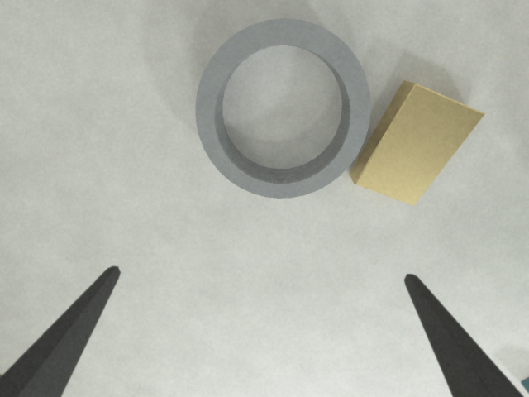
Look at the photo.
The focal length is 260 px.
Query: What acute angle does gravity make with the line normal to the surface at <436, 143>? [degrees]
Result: 0°
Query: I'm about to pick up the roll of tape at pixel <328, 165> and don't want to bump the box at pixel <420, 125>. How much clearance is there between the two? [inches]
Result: 0.4 inches
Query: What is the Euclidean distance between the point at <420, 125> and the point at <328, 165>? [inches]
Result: 2.2 inches
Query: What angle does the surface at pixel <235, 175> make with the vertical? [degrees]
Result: 90°
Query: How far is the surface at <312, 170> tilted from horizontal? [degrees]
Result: 89°
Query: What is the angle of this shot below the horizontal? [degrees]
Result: 60°
